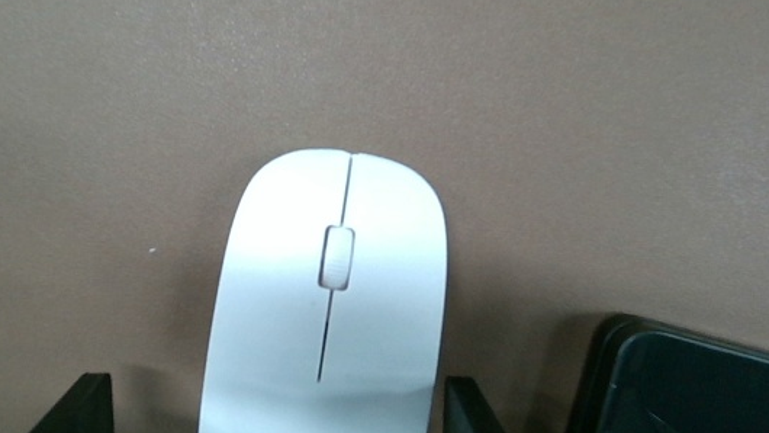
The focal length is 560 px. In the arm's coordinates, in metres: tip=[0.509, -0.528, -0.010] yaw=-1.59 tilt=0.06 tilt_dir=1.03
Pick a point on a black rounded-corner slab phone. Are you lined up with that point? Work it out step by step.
Black rounded-corner slab phone: pixel (673, 401)
Going straight down, the gripper lands at: (279, 389)
Gap right in the picture: about 0.106 m
Gap up in the picture: about 0.002 m
Picture right, in the arm's axes = (cos(yaw), sin(yaw)) = (cos(-1.59), sin(-1.59)) = (-0.019, -1.000)
Picture up, in the arm's axes = (-sin(yaw), cos(yaw)) = (1.000, -0.019)
Move = gap right * picture right + gap up * picture up = 0.106 * (-0.019, -1.000) + 0.002 * (1.000, -0.019) = (0.000, -0.106) m
New position = tip + move = (0.509, -0.528) + (0.000, -0.106) = (0.509, -0.634) m
Distance to move = sqrt(0.000^2 + (-0.106)^2) = 0.106 m
Lined up (within 0.02 m)? 0.106 >= 0.02, so no
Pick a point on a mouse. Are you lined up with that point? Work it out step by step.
Mouse: pixel (328, 323)
Going straight down, the gripper lands at: (279, 389)
Gap right in the picture: about 0.015 m
Gap up in the picture: about 0.026 m
Picture right, in the arm's axes = (cos(yaw), sin(yaw)) = (cos(-1.59), sin(-1.59)) = (-0.019, -1.000)
Picture up, in the arm's axes = (-sin(yaw), cos(yaw)) = (1.000, -0.019)
Move = gap right * picture right + gap up * picture up = 0.015 * (-0.019, -1.000) + 0.026 * (1.000, -0.019) = (0.026, -0.015) m
New position = tip + move = (0.509, -0.528) + (0.026, -0.015) = (0.535, -0.543) m
Distance to move = sqrt(0.026^2 + (-0.015)^2) = 0.030 m
Lined up (within 0.02 m)? 0.030 >= 0.02, so no
